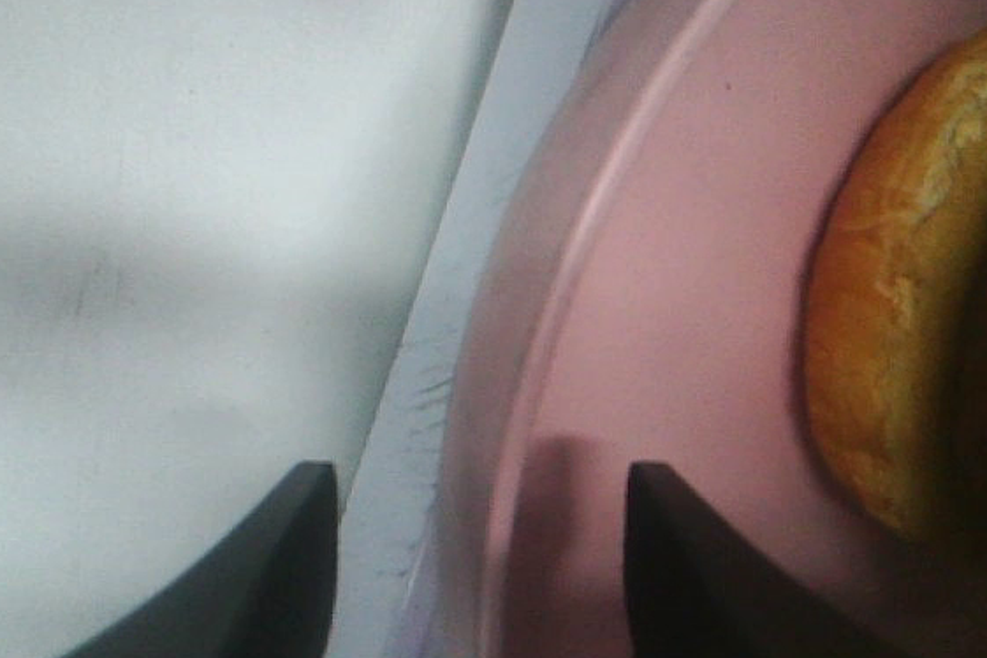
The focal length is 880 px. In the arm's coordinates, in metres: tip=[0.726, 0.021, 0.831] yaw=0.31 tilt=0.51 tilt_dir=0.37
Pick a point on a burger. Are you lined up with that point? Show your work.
Burger: pixel (908, 296)
Going straight down, the gripper lands at: (298, 335)
Error right in the picture ≈ 0.094 m
Error up in the picture ≈ 0.015 m
Picture right, in the arm's axes = (cos(yaw), sin(yaw)) = (cos(0.31), sin(0.31)) = (0.952, 0.305)
Picture up, in the arm's axes = (-sin(yaw), cos(yaw)) = (-0.305, 0.952)
Move = error right × picture right + error up × picture up = 0.094 × (0.952, 0.305) + 0.015 × (-0.305, 0.952) = (0.085, 0.043) m
Goal = tip + move = (0.726, 0.021) + (0.085, 0.043) = (0.811, 0.064) m
Distance to move = √(0.085² + 0.043²) = 0.095 m
Lined up (within 0.02 m)? 0.095 ≥ 0.02, so no
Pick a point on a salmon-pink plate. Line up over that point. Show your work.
Salmon-pink plate: pixel (679, 259)
Going straight down, the gripper lands at: (298, 335)
Error right in the picture ≈ 0.056 m
Error up in the picture ≈ 0.023 m
Picture right, in the arm's axes = (cos(yaw), sin(yaw)) = (cos(0.31), sin(0.31)) = (0.952, 0.305)
Picture up, in the arm's axes = (-sin(yaw), cos(yaw)) = (-0.305, 0.952)
Move = error right × picture right + error up × picture up = 0.056 × (0.952, 0.305) + 0.023 × (-0.305, 0.952) = (0.046, 0.039) m
Goal = tip + move = (0.726, 0.021) + (0.046, 0.039) = (0.772, 0.060) m
Distance to move = √(0.046² + 0.039²) = 0.060 m
Already lined up (within 0.02 m)? 0.060 ≥ 0.02, so no
